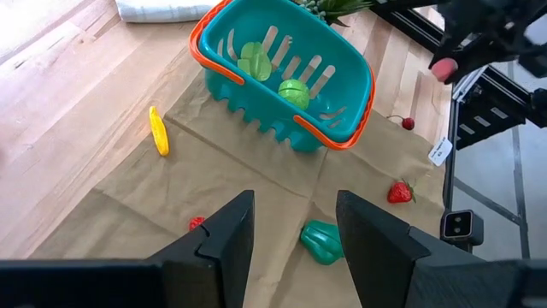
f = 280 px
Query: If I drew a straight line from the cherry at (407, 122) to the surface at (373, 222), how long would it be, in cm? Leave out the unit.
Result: 48.9
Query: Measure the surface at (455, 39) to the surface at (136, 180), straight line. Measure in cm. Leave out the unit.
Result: 43.7
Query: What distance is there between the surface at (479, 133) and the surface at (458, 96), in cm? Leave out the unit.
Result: 22.6
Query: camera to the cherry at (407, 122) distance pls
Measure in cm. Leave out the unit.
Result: 50.8
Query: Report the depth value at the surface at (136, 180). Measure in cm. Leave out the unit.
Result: 31.2
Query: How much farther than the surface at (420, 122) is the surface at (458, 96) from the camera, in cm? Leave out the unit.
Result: 8.4
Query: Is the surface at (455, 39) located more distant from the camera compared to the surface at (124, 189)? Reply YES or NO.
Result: YES
